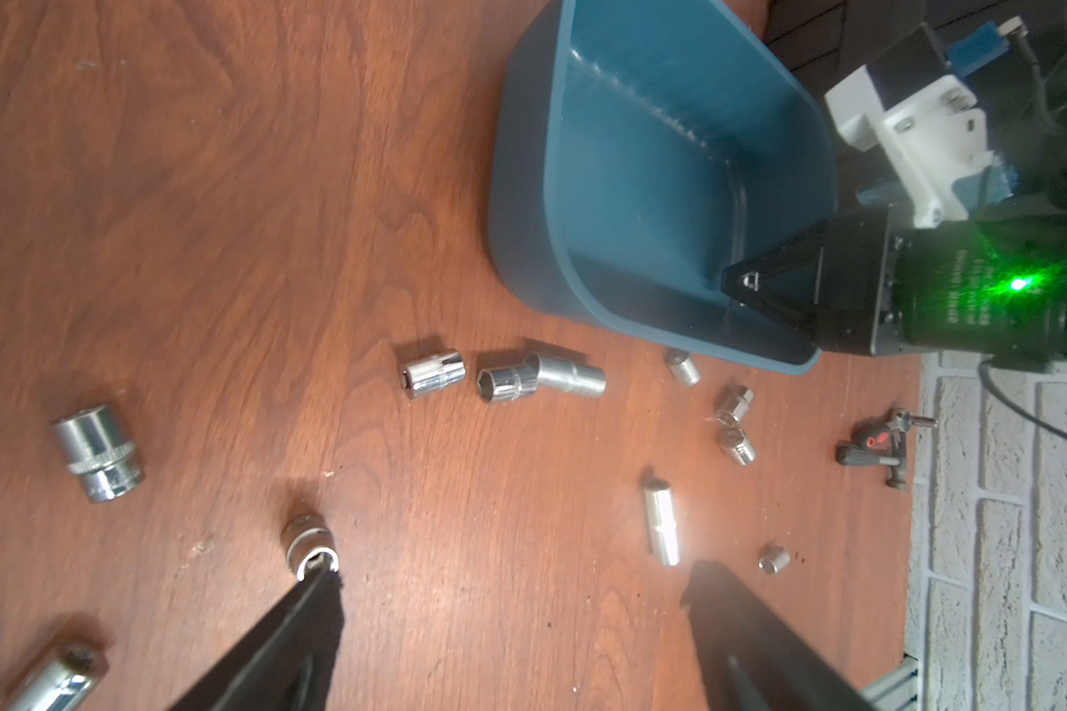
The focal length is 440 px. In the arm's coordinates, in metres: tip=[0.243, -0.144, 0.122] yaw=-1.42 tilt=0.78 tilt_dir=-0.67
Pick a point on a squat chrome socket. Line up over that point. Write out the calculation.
Squat chrome socket: pixel (98, 450)
Spot straight below the gripper: (367, 457)
Offset right in the picture: about -0.082 m
Offset up in the picture: about 0.017 m
Picture right, in the arm's axes = (cos(yaw), sin(yaw)) = (cos(-1.42), sin(-1.42)) = (0.150, -0.989)
Picture up, in the arm's axes = (-sin(yaw), cos(yaw)) = (0.989, 0.150)
Move = offset right * picture right + offset up * picture up = -0.082 * (0.150, -0.989) + 0.017 * (0.989, 0.150) = (0.005, 0.084) m
New position = tip + move = (0.243, -0.144) + (0.005, 0.084) = (0.248, -0.060) m
Length of the move = sqrt(0.005^2 + 0.084^2) = 0.084 m
Lined up to begin with (within 0.02 m)? 0.084 >= 0.02, so no
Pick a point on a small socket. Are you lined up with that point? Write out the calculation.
Small socket: pixel (688, 376)
Spot straight below the gripper: (367, 457)
Offset right in the picture: about 0.207 m
Offset up in the picture: about 0.022 m
Picture right, in the arm's axes = (cos(yaw), sin(yaw)) = (cos(-1.42), sin(-1.42)) = (0.150, -0.989)
Picture up, in the arm's axes = (-sin(yaw), cos(yaw)) = (0.989, 0.150)
Move = offset right * picture right + offset up * picture up = 0.207 * (0.150, -0.989) + 0.022 * (0.989, 0.150) = (0.053, -0.201) m
New position = tip + move = (0.243, -0.144) + (0.053, -0.201) = (0.296, -0.345) m
Length of the move = sqrt(0.053^2 + (-0.201)^2) = 0.208 m
Lined up (within 0.02 m)? 0.208 >= 0.02, so no
